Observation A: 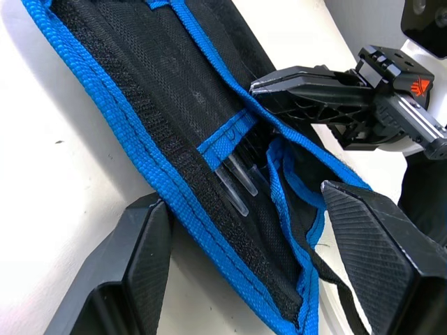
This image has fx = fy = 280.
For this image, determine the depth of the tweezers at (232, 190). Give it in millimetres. 121 mm
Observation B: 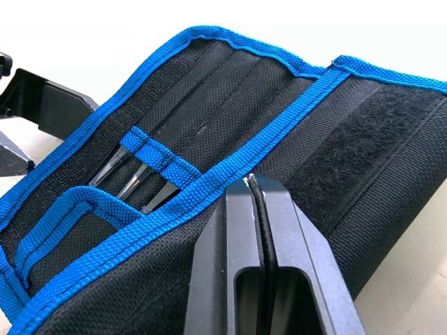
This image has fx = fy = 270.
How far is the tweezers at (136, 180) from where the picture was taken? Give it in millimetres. 134 mm
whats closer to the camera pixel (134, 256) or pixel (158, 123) pixel (134, 256)
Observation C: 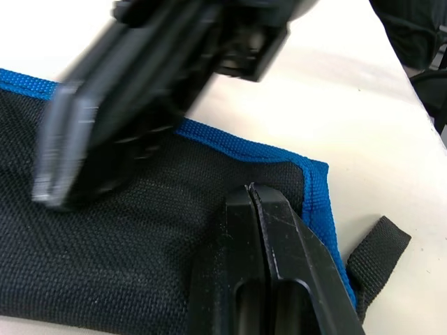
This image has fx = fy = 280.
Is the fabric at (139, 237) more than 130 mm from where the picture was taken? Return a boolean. false
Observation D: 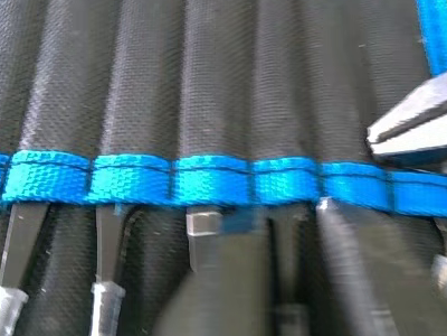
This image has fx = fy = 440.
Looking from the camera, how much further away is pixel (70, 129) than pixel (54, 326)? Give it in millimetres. 20 mm
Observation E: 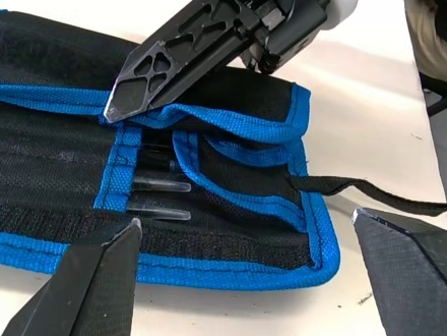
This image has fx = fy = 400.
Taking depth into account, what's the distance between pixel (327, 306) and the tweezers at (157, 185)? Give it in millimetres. 87 mm
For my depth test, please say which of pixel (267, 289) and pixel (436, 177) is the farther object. pixel (436, 177)
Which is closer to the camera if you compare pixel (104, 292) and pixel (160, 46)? pixel (104, 292)
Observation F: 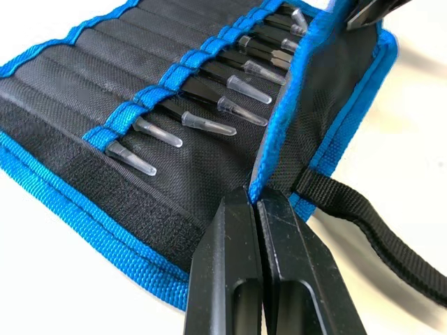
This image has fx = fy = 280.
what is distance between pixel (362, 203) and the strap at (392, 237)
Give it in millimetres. 17 mm
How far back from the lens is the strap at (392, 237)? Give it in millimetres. 107 mm
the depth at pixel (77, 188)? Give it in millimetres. 111 mm
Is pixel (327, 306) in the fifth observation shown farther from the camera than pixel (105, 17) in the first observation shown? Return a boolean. true
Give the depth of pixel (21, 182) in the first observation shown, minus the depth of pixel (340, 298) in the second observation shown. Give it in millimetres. 25 mm
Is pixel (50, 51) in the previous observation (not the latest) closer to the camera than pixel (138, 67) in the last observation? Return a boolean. false
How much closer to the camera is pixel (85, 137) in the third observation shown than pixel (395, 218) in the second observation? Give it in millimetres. 23 mm
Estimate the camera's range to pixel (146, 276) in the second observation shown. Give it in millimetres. 86 mm
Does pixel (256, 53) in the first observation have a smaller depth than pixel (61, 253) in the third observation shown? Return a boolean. false
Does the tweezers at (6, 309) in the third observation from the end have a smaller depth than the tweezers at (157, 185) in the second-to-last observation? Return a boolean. true
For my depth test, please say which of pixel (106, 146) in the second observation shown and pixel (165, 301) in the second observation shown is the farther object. pixel (106, 146) in the second observation shown
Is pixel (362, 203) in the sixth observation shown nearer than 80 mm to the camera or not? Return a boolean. false
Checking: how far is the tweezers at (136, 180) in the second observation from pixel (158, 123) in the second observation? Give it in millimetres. 32 mm
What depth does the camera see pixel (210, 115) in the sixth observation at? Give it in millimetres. 138 mm
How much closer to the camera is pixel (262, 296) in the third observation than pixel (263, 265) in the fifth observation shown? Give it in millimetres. 104 mm
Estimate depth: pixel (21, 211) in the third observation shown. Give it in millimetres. 74 mm
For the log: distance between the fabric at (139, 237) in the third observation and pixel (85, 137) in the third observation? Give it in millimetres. 31 mm
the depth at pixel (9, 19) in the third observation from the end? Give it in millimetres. 125 mm
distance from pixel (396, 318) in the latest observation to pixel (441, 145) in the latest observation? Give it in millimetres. 100 mm
